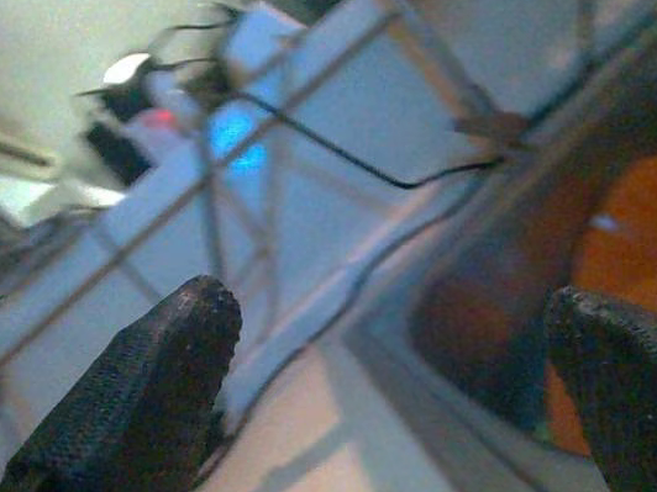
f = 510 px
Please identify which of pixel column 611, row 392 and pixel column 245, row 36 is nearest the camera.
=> pixel column 611, row 392
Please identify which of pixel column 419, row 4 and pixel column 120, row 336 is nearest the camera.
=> pixel column 120, row 336
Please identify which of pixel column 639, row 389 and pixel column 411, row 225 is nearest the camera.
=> pixel column 639, row 389
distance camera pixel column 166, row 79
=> 51.9 centimetres
